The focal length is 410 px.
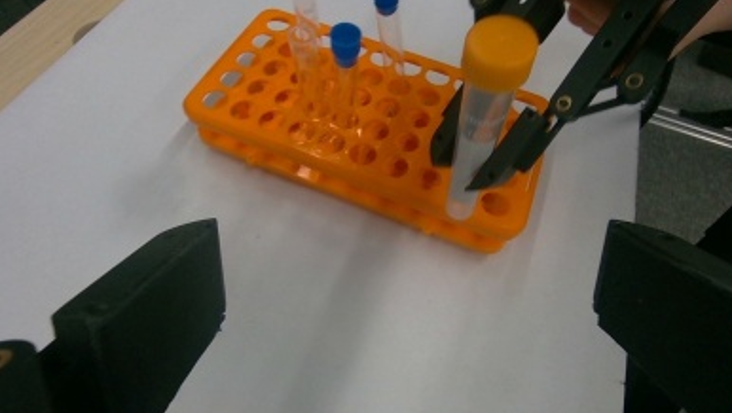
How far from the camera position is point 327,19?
400mm

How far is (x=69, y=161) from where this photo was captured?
1.026 ft

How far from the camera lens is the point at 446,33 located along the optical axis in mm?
398

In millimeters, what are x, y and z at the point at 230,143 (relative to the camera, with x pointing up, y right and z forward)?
(46, -99, 301)

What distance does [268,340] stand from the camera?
25.7cm

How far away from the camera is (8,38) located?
402mm

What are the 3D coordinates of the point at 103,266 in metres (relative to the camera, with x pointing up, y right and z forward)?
(-0.040, -0.175, 0.275)

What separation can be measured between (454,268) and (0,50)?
0.463 m

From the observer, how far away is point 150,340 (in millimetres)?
66

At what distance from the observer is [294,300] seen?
10.61 inches

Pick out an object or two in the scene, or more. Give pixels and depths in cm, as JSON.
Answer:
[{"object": "orange rack", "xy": [283, 124], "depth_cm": 28.0}]

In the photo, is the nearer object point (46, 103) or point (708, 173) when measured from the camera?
point (46, 103)

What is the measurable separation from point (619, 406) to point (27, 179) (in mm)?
432

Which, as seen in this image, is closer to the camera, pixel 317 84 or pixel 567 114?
pixel 567 114

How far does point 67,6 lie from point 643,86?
0.522 metres

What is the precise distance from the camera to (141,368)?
0.211ft

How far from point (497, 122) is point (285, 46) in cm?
22.9

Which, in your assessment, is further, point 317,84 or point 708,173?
point 708,173
